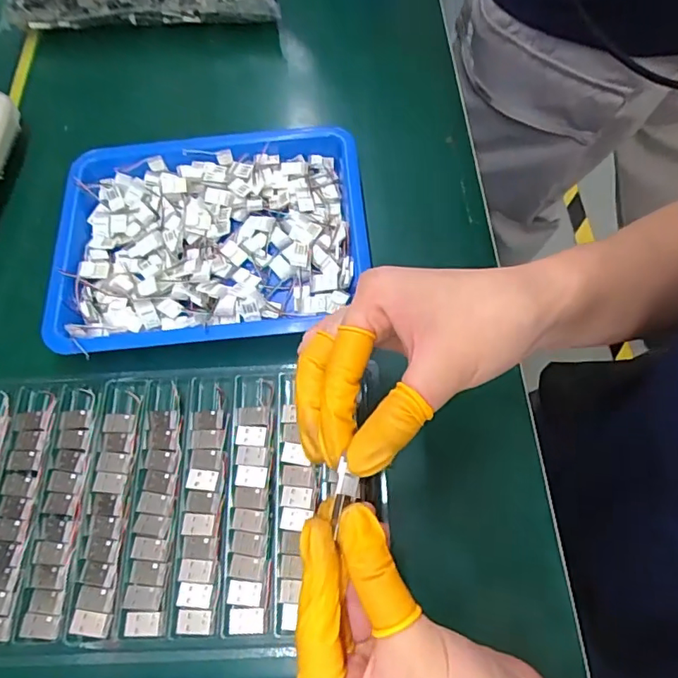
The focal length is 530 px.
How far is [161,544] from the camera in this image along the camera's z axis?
29.8 centimetres

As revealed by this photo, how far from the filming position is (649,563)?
24.3cm

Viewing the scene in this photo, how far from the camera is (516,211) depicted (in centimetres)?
65.5

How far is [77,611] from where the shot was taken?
0.29 m

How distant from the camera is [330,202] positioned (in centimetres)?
39.0

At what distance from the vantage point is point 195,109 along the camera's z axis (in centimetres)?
54.4

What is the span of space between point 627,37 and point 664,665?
17.25 inches

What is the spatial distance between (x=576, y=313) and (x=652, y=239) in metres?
0.09

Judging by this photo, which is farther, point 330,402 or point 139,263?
point 139,263

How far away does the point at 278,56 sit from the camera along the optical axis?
503 mm

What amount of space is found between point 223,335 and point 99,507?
0.406 feet

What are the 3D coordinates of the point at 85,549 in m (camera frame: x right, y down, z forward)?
(-0.145, 0.120, 0.300)

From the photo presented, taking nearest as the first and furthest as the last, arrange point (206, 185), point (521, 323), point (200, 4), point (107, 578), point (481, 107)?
1. point (521, 323)
2. point (107, 578)
3. point (206, 185)
4. point (200, 4)
5. point (481, 107)

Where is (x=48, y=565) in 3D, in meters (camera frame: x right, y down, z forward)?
(-0.164, 0.128, 0.297)

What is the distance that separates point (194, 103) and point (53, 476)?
15.52 inches

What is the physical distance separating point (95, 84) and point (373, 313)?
0.45 m

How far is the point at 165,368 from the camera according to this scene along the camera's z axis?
0.35 meters

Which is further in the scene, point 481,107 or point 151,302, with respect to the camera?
point 481,107

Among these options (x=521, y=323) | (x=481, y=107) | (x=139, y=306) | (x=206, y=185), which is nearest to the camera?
(x=521, y=323)

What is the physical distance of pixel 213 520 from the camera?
0.30 meters

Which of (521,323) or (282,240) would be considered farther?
(282,240)

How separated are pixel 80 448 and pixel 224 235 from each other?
171mm

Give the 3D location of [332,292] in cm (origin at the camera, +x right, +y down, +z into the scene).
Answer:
(-0.5, -3.2, 36.0)
